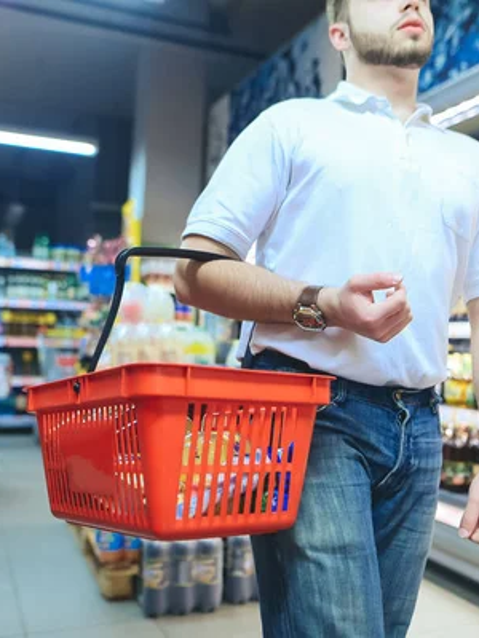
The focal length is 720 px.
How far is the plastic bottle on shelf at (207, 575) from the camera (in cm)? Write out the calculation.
Edge pixels: (207, 539), (207, 612)
Physical size ≈ 31.0 cm
Size in the image = 612 − 539 = 73 px
Depth = focal length × physical size ÷ size in the image = 720 × 31.0 ÷ 73 = 305.8 cm
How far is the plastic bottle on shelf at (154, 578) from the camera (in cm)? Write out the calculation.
Edge pixels: (157, 541), (152, 617)
Physical size ≈ 31.9 cm
Size in the image = √((157 − 152)² + (617 − 541)²) = 76 px
Depth = focal length × physical size ÷ size in the image = 720 × 31.9 ÷ 76 = 302.2 cm
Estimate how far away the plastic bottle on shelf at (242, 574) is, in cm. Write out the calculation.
Edge pixels: (240, 536), (239, 604)
Physical size ≈ 29.9 cm
Size in the image = √((240 − 239)² + (604 − 536)²) = 68 px
Depth = focal length × physical size ÷ size in the image = 720 × 29.9 ÷ 68 = 316.6 cm
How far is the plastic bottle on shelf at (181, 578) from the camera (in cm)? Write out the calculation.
Edge pixels: (181, 541), (181, 615)
Physical size ≈ 30.8 cm
Size in the image = 615 − 541 = 74 px
Depth = focal length × physical size ÷ size in the image = 720 × 30.8 ÷ 74 = 299.7 cm
